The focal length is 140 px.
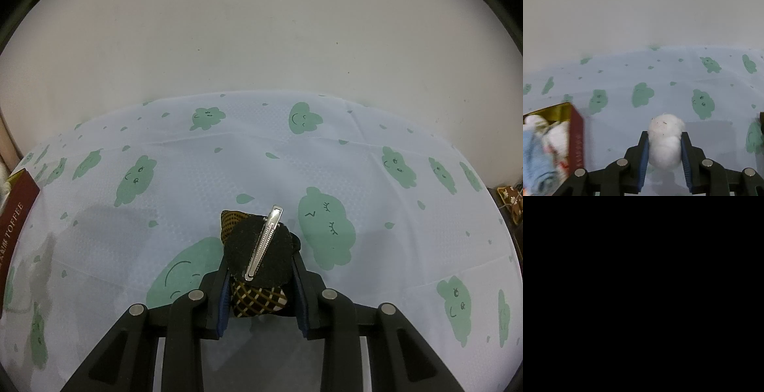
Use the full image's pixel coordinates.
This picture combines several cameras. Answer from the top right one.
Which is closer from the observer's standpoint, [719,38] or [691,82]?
[691,82]

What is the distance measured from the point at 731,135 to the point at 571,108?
277 millimetres

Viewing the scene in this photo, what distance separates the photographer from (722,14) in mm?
274

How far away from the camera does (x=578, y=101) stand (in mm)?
298

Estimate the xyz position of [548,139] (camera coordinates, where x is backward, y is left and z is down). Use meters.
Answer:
(-0.192, 0.163, 0.069)

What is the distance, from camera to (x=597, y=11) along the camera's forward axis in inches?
11.53

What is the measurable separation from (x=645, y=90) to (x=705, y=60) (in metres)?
0.171

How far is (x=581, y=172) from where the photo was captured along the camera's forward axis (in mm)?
67

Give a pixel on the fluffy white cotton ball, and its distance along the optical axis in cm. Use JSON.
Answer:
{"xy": [665, 143], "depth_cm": 10.5}

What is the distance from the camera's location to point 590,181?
0.221ft

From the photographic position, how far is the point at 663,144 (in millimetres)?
105

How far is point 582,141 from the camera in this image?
229 millimetres

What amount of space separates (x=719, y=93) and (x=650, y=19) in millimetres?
236

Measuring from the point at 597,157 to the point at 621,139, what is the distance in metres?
0.052

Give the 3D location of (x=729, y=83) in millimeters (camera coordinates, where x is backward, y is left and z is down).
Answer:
(-267, -188, -32)

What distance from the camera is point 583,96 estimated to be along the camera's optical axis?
0.306 metres

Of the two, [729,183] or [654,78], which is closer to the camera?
[729,183]

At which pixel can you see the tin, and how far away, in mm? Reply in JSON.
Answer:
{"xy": [576, 141], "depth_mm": 208}

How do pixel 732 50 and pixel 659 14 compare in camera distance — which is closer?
pixel 659 14
